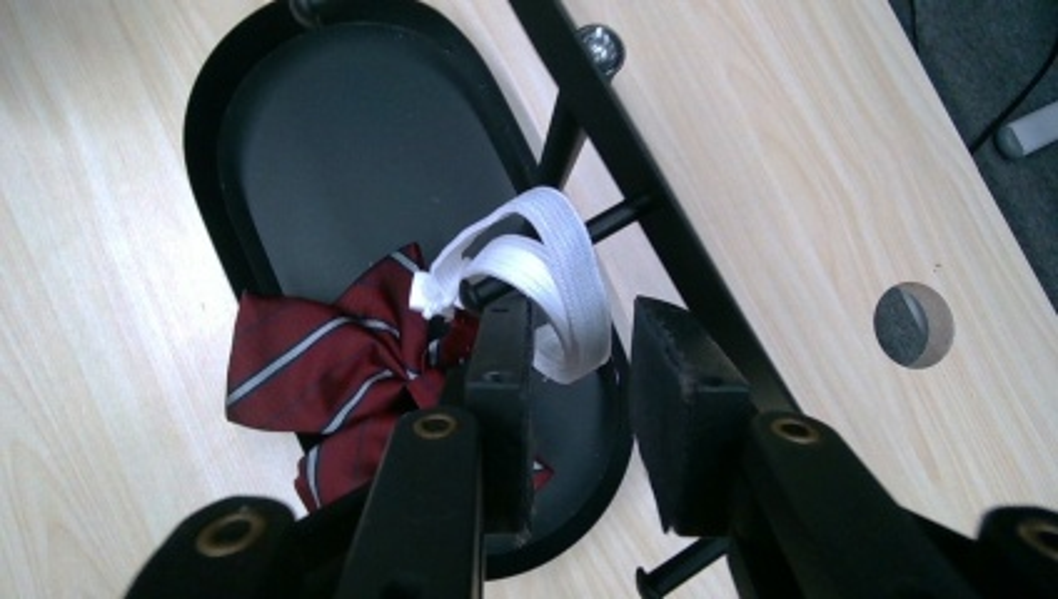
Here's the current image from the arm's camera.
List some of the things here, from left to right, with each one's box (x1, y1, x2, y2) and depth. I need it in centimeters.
1. black oval tray: [185, 2, 631, 579], 28.8 cm
2. red striped bow tie: [227, 245, 477, 512], 25.1 cm

